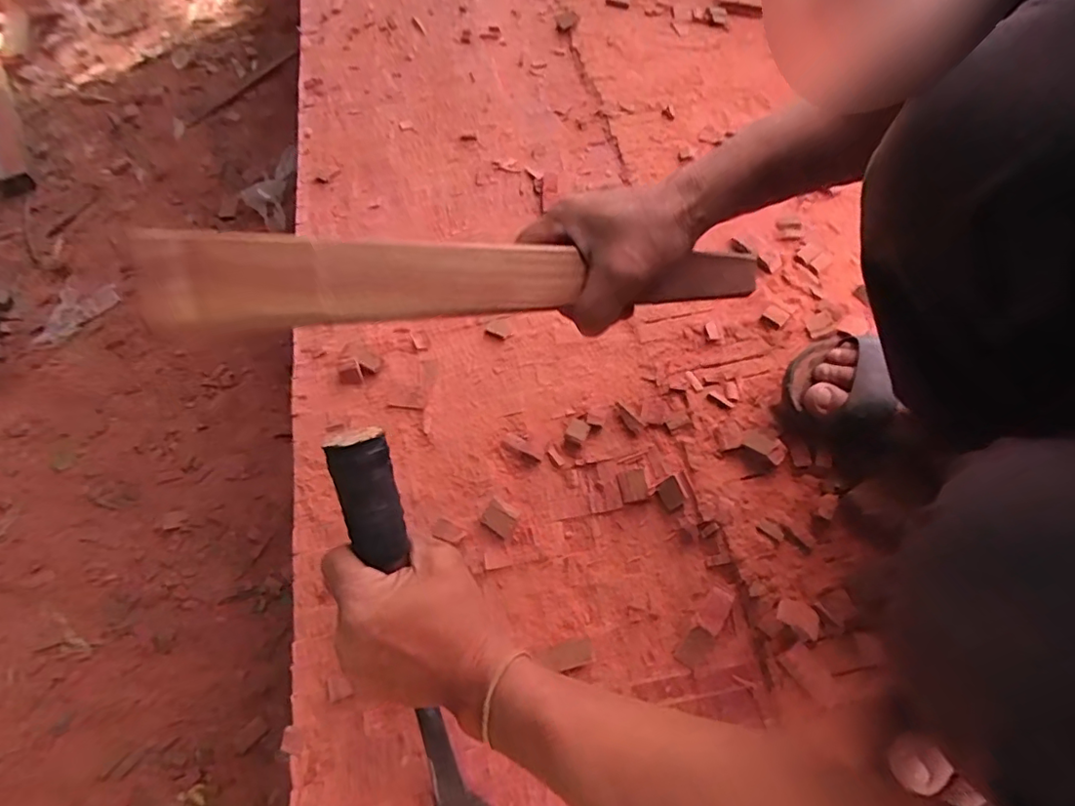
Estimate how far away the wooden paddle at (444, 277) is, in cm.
36.0
